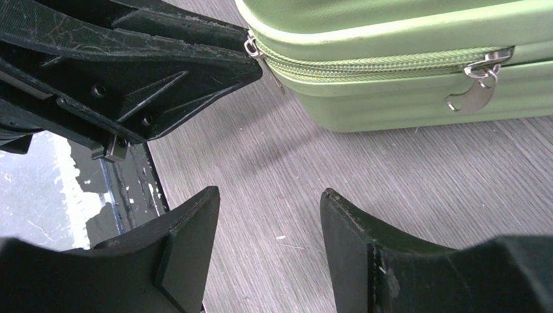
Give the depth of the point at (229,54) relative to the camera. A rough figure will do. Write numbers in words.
fourteen centimetres
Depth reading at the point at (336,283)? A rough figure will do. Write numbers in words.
eleven centimetres
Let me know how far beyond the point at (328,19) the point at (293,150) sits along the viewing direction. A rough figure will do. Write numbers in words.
sixteen centimetres
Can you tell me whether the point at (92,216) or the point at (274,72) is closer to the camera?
the point at (274,72)
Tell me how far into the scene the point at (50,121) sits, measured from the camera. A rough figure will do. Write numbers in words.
thirteen centimetres
